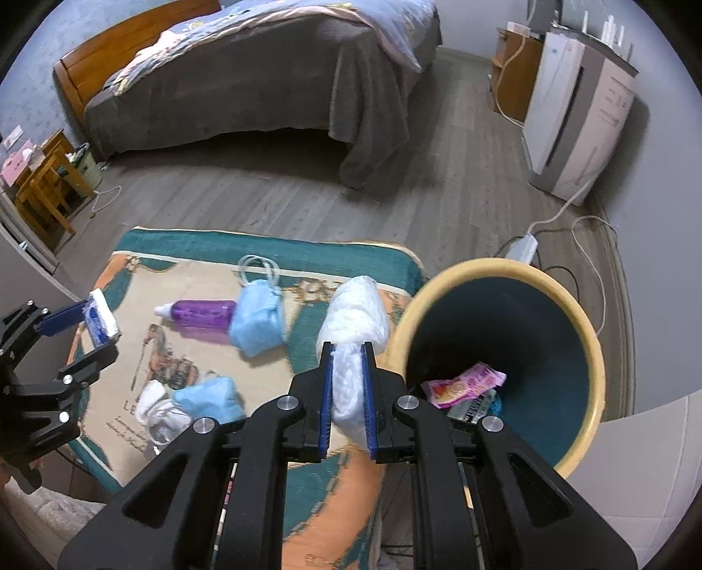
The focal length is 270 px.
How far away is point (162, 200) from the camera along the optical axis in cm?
79.4

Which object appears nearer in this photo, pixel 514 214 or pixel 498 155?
pixel 514 214

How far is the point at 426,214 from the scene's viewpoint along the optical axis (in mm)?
659

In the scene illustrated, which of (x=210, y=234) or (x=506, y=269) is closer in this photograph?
(x=506, y=269)

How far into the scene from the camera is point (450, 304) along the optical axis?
28.1cm

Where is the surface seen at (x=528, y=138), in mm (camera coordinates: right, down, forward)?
(707, -582, 761)

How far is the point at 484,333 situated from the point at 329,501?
0.303 m

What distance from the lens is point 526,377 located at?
1.077 feet

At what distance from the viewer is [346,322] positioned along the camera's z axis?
0.449 feet

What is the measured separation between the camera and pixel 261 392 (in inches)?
9.58

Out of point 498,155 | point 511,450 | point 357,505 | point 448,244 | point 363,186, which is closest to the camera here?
point 511,450

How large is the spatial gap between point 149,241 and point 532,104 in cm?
127.2

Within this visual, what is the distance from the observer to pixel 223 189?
0.771m

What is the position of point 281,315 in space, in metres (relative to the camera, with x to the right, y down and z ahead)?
(-0.070, 0.030, 0.281)

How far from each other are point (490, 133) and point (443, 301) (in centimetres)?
104.4

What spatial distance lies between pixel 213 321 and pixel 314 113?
1.960 ft

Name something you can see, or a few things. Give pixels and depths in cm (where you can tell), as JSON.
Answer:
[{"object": "yellow bin", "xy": [588, 350]}, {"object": "purple bottle", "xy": [202, 312], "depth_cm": 26.6}, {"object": "bed", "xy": [246, 74], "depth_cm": 55.1}, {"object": "white appliance", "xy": [575, 118]}, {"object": "pink wrapper", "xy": [464, 384], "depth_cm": 34.3}]

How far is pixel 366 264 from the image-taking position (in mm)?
299
